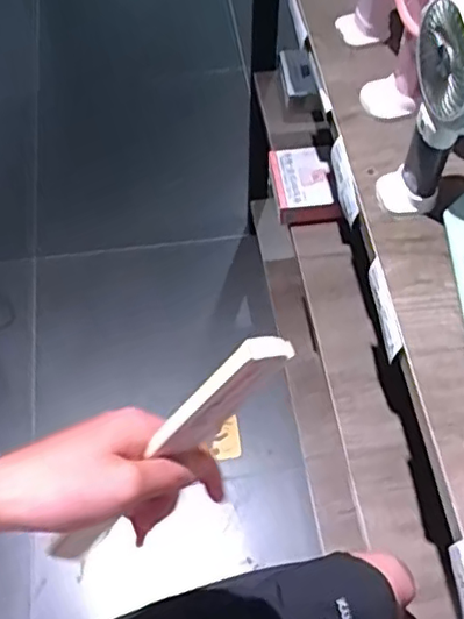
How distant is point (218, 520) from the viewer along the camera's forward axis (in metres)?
1.359

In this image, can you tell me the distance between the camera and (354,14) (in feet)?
2.643

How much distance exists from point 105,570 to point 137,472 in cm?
108.9

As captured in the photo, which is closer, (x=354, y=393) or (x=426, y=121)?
(x=426, y=121)

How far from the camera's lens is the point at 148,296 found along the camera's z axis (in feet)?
5.503

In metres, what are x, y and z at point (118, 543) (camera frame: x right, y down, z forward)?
(-0.221, 0.457, 1.351)

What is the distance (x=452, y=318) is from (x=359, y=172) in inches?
7.26

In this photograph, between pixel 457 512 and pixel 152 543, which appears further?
pixel 152 543

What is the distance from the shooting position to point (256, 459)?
4.602ft

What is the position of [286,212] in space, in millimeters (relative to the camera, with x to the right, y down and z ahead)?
(87, -154, 1084)

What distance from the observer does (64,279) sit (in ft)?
5.426

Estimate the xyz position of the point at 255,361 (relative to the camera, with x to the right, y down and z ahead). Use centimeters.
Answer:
(1.2, 2.6, 34.3)

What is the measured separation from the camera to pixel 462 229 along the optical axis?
61.2cm

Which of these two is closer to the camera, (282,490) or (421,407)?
(421,407)

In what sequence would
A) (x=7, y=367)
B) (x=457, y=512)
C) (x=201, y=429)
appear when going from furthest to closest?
1. (x=7, y=367)
2. (x=457, y=512)
3. (x=201, y=429)

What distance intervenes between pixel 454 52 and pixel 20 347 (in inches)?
51.33

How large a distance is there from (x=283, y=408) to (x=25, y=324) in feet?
2.140

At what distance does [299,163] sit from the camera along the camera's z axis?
3.614 feet

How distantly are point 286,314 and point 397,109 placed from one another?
79.6 centimetres

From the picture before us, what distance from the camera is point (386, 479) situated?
882mm

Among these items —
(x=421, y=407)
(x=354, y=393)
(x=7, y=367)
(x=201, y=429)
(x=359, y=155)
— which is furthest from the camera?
(x=7, y=367)

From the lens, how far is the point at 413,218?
0.663 metres

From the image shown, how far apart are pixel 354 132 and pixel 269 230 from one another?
0.826 metres
